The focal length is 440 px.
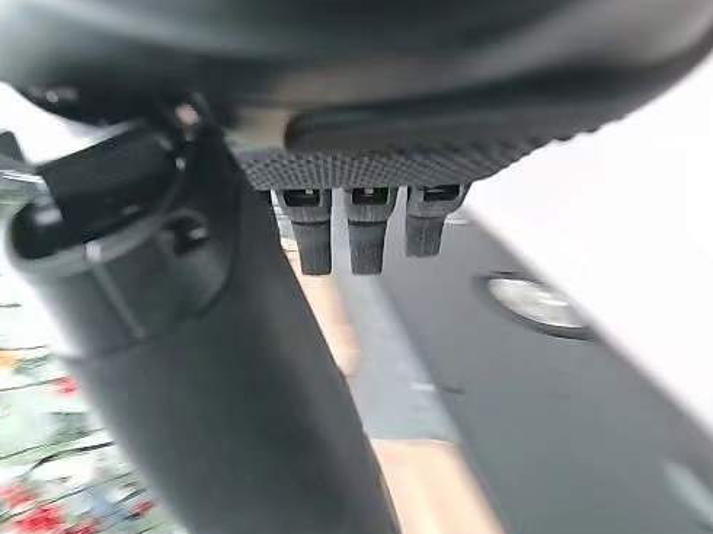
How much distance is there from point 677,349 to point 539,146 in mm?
763

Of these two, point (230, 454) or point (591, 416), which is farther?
point (591, 416)

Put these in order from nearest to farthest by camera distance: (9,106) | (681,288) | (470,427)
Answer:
(9,106) < (470,427) < (681,288)

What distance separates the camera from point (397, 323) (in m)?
0.670

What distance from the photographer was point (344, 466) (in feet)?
0.241

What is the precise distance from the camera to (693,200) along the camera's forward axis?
27.28 inches

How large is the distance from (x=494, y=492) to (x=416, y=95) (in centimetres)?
47.8

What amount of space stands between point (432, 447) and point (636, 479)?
0.762 ft

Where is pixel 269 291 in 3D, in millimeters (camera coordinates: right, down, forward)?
(-12, 4, 62)

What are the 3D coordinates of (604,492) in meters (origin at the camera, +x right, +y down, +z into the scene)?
(0.268, 0.245, 0.477)

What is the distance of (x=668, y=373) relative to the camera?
0.681 metres

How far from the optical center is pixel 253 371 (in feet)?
0.198

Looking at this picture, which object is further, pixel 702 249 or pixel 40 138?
pixel 702 249

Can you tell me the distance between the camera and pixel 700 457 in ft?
1.852

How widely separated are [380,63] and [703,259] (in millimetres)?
783

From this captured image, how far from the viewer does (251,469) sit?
0.063 metres

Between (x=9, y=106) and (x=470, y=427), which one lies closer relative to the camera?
(x=9, y=106)

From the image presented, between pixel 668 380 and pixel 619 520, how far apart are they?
0.311m

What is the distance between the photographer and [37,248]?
53 mm

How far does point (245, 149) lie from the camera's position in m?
0.063

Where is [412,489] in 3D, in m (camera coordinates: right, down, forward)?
(0.058, 0.227, 0.432)

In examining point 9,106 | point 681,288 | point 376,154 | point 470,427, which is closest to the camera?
point 9,106

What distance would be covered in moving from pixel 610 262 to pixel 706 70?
0.977ft
